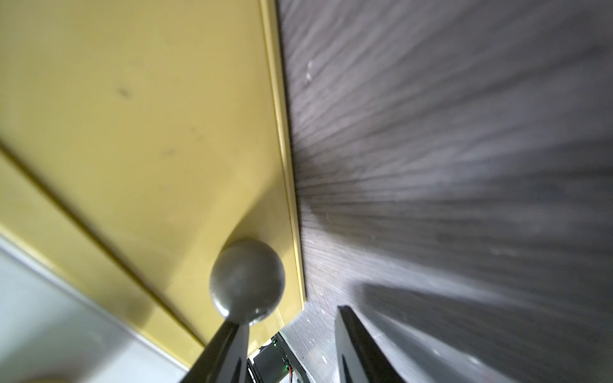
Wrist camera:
> If I want the fingers aimed exactly at the round knob at (246, 284), how do I shift them without going forward? Answer in m. Answer in a sentence.
The alignment correction needed for the round knob at (246, 284) in the tool frame is 0.019 metres to the left and 0.026 metres up.
